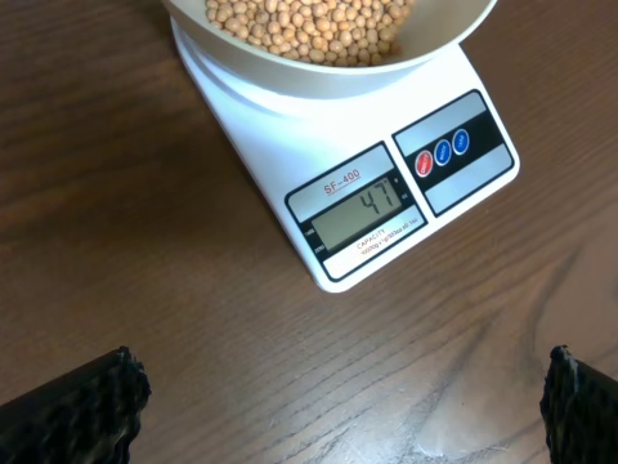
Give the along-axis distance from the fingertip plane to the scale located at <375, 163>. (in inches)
6.3
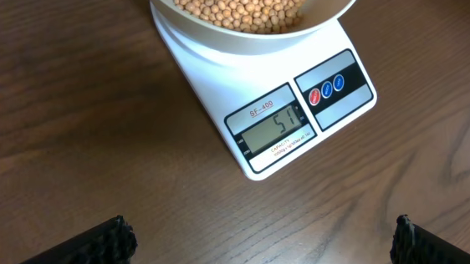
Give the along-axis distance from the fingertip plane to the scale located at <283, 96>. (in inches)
6.3
